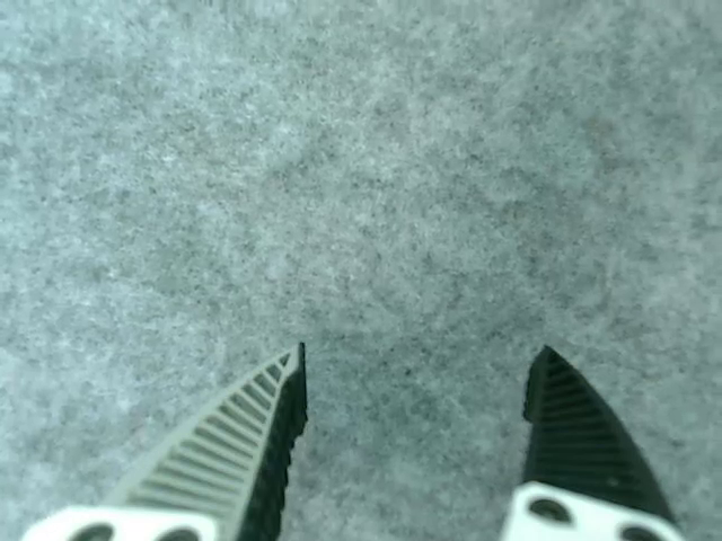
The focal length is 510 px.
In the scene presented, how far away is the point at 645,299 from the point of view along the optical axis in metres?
0.15

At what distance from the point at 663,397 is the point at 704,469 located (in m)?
0.03

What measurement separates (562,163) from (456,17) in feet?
0.16

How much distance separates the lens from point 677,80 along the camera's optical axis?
0.15 meters

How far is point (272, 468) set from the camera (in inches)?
3.63

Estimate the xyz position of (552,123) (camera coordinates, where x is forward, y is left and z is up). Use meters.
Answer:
(0.143, -0.054, 0.041)

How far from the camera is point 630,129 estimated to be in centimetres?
14.6

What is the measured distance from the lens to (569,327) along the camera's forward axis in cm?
14.4

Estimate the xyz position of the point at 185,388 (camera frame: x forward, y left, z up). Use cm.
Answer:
(13.3, 4.5, -3.1)

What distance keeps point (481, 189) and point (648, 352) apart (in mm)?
68

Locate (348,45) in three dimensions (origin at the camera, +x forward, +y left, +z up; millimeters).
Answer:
(137, 3, 61)

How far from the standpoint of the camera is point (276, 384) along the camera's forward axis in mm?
107

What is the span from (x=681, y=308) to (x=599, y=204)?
0.129 feet

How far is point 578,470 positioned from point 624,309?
0.260ft

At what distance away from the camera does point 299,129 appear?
13.6 cm

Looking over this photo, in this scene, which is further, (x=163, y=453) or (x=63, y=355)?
(x=63, y=355)

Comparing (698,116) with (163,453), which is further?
(698,116)

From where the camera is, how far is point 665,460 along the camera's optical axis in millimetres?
148

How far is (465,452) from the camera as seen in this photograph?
14.2cm

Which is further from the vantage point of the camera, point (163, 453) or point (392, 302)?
point (392, 302)

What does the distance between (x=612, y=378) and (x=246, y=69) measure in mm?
132
